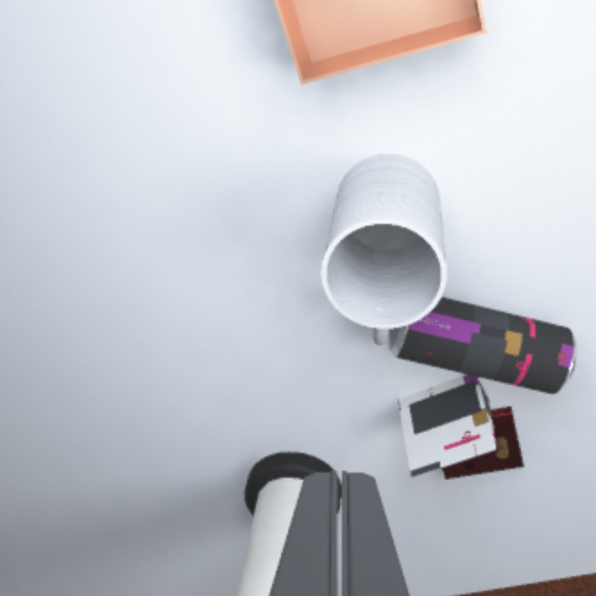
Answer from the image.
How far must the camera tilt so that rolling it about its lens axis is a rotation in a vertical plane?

58°

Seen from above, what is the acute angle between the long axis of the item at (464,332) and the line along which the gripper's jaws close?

13°

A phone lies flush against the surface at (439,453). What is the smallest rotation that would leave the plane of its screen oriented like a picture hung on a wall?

21°

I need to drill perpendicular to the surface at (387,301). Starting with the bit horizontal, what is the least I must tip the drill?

0°

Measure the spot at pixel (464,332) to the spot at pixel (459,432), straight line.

0.10 meters

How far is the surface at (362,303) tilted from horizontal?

90°

